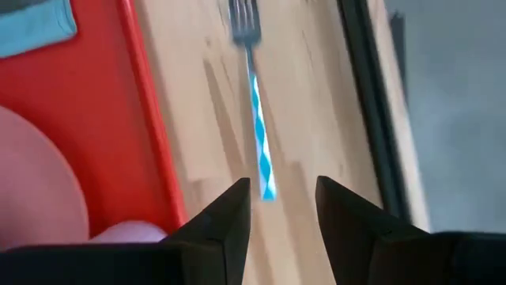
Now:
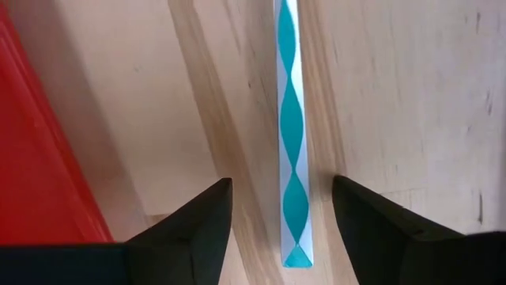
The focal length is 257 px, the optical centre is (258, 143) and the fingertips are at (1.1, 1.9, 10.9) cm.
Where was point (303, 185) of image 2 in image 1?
[267, 158]
